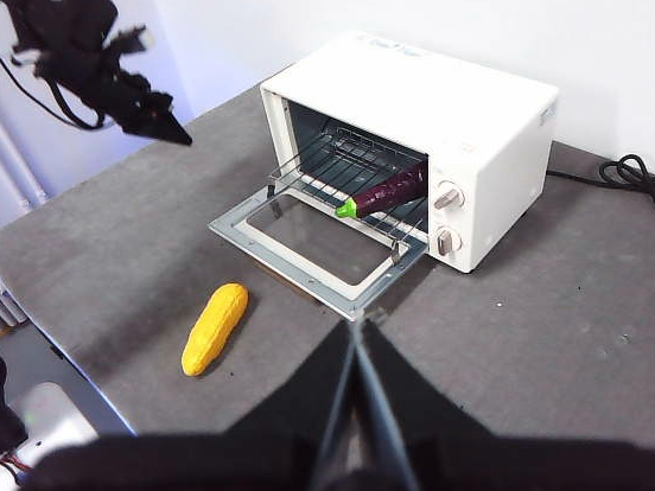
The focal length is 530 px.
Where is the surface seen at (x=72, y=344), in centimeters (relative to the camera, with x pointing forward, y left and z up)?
(73.4, 33.5, -13.0)

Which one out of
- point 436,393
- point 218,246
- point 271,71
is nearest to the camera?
point 436,393

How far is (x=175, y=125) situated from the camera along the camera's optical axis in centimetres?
71.4

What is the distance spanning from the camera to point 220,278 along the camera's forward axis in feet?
2.576

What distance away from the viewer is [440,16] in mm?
892

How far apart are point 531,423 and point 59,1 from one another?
25.97 inches

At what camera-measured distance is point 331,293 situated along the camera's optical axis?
68.3 cm

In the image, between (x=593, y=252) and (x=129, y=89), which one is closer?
(x=129, y=89)

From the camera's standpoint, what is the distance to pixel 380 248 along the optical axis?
30.88 inches

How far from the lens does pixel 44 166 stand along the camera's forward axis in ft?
5.183

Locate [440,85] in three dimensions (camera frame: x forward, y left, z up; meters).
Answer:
(0.699, -0.151, 0.213)

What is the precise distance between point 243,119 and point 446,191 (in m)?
0.576

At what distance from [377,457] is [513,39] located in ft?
2.860

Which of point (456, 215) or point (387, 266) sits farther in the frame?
point (387, 266)

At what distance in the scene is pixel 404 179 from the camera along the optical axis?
70.7 cm

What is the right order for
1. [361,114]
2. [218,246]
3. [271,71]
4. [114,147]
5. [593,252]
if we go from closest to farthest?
[361,114], [593,252], [218,246], [271,71], [114,147]

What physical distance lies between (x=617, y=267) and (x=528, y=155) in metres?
0.199

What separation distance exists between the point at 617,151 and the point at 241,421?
91.2 cm

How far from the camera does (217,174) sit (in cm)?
95.4

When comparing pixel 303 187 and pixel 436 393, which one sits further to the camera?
pixel 303 187

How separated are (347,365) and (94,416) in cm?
65.1

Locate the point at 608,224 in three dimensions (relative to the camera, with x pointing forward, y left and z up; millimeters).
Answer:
(762, -410, 30)

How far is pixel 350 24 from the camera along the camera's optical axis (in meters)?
1.041
